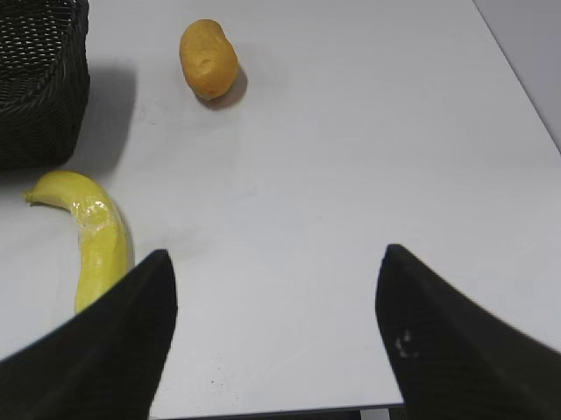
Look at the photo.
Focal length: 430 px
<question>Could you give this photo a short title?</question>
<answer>Robot gripper over a white table</answer>
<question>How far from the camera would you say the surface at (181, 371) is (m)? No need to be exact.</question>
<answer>0.31</answer>
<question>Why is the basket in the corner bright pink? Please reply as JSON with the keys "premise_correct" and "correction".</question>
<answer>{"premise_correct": false, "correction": "The basket in the corner is black, not bright pink."}</answer>
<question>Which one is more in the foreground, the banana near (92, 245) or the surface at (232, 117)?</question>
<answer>banana near (92, 245)</answer>
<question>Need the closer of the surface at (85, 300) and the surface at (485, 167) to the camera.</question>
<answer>surface at (85, 300)</answer>
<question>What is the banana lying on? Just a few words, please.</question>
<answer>A white tabletop</answer>
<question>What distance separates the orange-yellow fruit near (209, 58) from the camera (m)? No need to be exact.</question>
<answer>0.44</answer>
